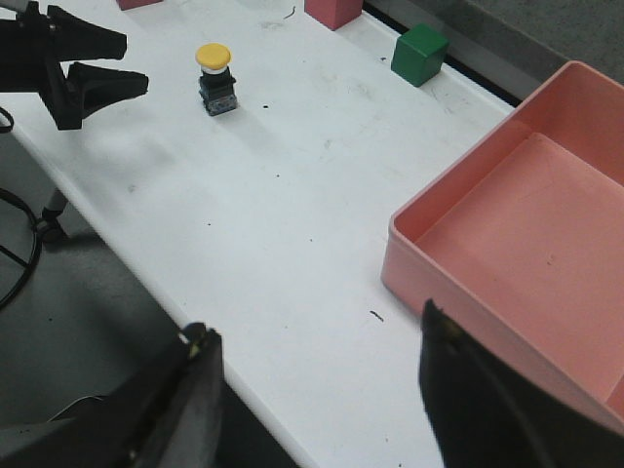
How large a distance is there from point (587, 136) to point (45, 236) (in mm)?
1270

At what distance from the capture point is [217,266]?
0.468m

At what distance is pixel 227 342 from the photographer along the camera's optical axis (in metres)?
0.428

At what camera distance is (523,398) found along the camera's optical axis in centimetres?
7.6

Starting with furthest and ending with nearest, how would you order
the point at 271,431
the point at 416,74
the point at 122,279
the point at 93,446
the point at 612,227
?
the point at 122,279 > the point at 416,74 > the point at 612,227 > the point at 271,431 > the point at 93,446

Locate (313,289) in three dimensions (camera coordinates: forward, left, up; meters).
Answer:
(0.462, -0.004, -0.064)

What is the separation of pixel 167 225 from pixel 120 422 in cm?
43.2

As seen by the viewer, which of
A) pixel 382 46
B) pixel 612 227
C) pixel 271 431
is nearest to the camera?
pixel 271 431

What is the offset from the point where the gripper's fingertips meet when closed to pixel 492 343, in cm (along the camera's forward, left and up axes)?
(26.5, -14.2, -6.3)

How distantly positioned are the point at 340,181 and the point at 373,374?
0.212 metres

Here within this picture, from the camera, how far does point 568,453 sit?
61 millimetres

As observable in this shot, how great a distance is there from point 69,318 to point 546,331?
1.107 meters

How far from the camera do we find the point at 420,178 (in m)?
0.543

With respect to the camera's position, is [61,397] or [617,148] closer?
[617,148]

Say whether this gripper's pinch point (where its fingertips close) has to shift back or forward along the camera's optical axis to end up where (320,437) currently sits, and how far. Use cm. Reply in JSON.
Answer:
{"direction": "forward", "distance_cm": 27.5}

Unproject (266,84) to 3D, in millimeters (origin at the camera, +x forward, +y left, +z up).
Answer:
(609, 54, 175)

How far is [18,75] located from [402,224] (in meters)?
0.348

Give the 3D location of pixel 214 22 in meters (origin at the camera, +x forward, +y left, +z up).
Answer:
(0.667, 0.131, 0.275)

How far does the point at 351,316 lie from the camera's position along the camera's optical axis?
17.69 inches

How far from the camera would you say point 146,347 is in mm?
1163

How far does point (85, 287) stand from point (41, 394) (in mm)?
268

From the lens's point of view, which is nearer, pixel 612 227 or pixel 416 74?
pixel 612 227

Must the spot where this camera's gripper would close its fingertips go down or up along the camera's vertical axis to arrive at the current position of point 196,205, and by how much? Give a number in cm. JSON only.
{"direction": "up", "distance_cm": 5.0}

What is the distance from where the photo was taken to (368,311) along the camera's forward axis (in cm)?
45.3

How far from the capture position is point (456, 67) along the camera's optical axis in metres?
0.648

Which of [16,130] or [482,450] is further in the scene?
[16,130]

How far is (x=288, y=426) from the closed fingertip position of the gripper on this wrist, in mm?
310
